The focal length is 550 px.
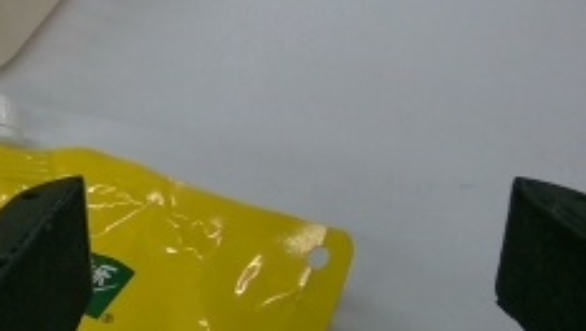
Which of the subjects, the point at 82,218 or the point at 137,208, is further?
the point at 137,208

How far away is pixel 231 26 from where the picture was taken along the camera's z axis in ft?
0.856

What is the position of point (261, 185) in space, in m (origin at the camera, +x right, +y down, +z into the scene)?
(-0.012, 0.007, 0.201)

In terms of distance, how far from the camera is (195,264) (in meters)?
0.162

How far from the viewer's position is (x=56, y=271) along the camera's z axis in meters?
0.079

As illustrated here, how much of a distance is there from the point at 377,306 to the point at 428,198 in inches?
2.04

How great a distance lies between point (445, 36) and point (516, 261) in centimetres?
20.6

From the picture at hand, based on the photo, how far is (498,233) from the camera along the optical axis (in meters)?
0.203

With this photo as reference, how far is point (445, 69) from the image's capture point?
0.262m

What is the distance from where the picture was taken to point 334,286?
0.147m

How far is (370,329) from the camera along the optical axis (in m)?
0.170

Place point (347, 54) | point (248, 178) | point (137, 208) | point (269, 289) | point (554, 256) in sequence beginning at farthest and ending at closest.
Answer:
point (347, 54), point (248, 178), point (137, 208), point (269, 289), point (554, 256)

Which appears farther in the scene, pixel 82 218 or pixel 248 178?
pixel 248 178

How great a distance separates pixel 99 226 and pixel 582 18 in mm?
275

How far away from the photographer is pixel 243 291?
0.154 metres

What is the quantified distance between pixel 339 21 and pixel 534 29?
104mm

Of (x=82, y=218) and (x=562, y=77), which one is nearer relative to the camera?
(x=82, y=218)

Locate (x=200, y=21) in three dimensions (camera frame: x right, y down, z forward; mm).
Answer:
(-44, -69, 260)

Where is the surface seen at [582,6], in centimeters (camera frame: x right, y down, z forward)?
(15.9, -8.8, 31.8)

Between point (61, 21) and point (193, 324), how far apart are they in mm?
166

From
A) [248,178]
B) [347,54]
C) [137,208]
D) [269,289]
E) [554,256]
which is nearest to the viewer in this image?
[554,256]

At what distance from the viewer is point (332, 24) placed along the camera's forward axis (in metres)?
0.273

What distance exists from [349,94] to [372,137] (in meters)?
0.026
